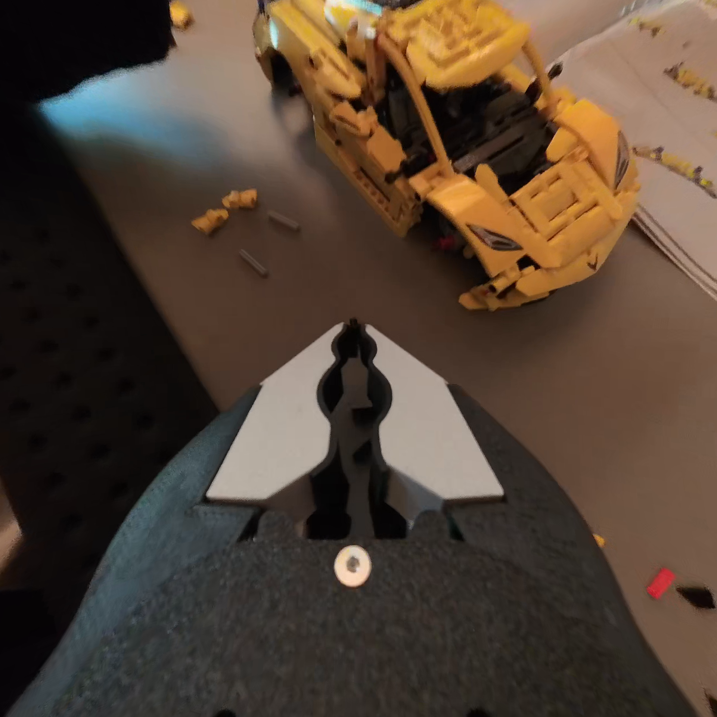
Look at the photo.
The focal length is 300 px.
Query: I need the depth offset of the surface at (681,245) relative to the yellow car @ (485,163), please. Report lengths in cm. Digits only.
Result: 3.4
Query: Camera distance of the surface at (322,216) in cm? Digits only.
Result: 20.8
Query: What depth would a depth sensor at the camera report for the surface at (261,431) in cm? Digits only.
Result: 7.9
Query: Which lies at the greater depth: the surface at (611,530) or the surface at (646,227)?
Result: surface at (646,227)
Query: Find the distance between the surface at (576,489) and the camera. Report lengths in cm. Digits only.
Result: 16.4
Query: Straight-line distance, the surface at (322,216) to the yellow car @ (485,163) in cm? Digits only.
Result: 10.4
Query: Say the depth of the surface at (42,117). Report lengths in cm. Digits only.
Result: 22.7
